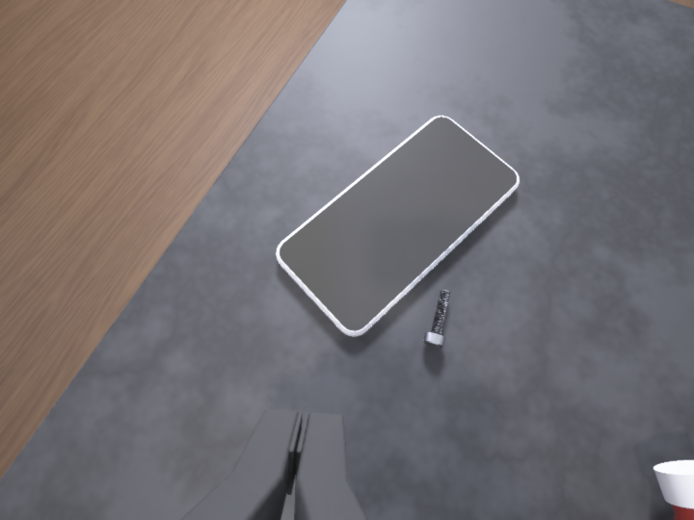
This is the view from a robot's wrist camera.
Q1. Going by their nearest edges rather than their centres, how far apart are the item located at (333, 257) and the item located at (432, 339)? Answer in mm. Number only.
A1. 12

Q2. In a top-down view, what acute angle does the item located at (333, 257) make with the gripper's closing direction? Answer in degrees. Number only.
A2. 47

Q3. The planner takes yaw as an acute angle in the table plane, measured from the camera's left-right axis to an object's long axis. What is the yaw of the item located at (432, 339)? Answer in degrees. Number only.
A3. 73

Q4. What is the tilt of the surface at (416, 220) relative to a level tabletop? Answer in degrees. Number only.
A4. 0

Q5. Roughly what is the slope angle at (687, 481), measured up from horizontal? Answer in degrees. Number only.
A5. 52

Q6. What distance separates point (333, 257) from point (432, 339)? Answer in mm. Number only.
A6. 73

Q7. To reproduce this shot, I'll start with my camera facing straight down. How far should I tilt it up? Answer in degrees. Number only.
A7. 20

